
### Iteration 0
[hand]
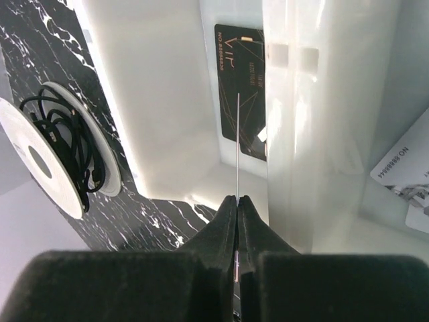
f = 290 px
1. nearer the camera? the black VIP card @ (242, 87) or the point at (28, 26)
The black VIP card @ (242, 87).
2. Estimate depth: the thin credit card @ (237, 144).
The depth is 0.229 meters.
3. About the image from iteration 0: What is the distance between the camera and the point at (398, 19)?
Close to 0.120 meters.

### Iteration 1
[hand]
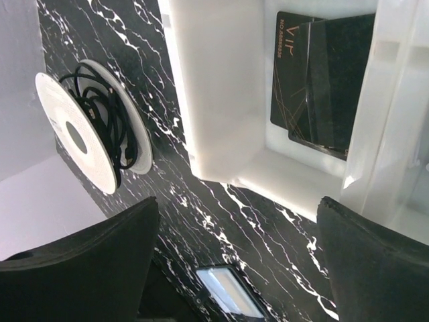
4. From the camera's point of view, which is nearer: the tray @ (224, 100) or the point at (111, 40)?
The tray @ (224, 100) is nearer.
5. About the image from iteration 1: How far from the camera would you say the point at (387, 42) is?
The depth is 0.082 meters.

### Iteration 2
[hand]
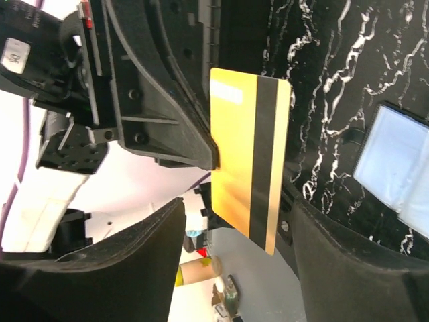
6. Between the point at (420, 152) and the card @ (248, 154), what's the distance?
That's roughly 0.218 meters.
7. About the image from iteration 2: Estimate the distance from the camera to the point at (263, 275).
Approximately 0.665 meters.
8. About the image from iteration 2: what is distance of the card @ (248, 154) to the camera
Roughly 0.138 meters from the viewpoint.
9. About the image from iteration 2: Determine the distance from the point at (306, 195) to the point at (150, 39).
Around 0.367 meters.
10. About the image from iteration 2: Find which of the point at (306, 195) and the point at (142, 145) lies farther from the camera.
The point at (306, 195), I'd say.
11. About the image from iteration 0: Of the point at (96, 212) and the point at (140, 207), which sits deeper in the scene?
Farther: the point at (96, 212)
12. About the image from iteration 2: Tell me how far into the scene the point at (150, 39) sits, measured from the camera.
Looks like 0.183 meters.
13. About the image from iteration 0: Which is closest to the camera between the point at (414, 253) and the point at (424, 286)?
The point at (424, 286) is closer.
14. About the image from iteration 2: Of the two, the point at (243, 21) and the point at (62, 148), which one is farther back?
The point at (243, 21) is the farther one.
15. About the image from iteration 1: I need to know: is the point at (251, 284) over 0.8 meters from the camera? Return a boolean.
False
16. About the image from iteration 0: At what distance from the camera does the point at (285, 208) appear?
Looks like 0.114 meters.
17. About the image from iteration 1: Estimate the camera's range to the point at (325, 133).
I'd say 0.203 meters.
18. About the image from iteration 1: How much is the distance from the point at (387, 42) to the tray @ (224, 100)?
Around 0.128 meters, point to point.
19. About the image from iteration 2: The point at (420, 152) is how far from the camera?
The camera is 0.260 meters from the point at (420, 152).
